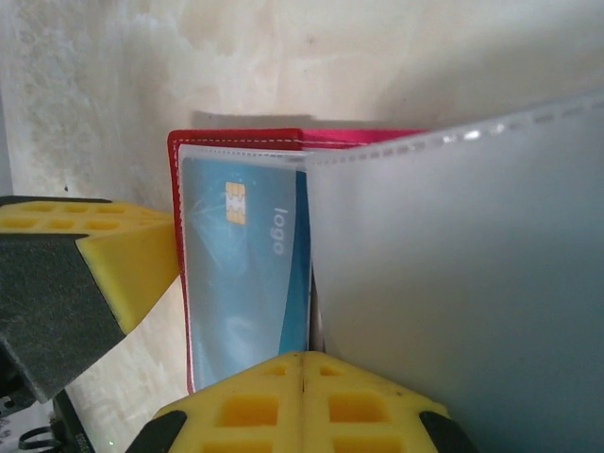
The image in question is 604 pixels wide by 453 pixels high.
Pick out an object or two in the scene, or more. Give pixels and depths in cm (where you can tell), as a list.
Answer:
- blue card (242,275): 10.5 cm
- clear leaf (473,265)

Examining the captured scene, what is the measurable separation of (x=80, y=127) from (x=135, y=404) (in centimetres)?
17.1

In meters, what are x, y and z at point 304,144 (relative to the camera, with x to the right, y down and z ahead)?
(0.001, -0.020, 0.088)

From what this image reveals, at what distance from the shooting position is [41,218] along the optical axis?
122 mm

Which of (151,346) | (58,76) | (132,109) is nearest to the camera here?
(132,109)

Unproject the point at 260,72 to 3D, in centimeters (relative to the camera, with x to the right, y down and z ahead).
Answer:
(-1.2, -4.4, 10.2)

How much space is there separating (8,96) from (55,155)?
0.561ft

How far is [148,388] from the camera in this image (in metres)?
0.203

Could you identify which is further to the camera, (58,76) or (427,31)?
(58,76)

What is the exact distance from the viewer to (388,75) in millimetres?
75

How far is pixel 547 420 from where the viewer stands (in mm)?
60

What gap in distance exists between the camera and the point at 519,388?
0.204 ft

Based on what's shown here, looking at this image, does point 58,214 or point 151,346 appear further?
point 151,346

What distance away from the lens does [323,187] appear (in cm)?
8.2

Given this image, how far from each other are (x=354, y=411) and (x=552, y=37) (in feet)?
0.235

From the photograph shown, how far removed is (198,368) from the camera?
0.427ft

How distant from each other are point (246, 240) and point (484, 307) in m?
0.061

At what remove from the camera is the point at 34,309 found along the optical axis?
107 millimetres
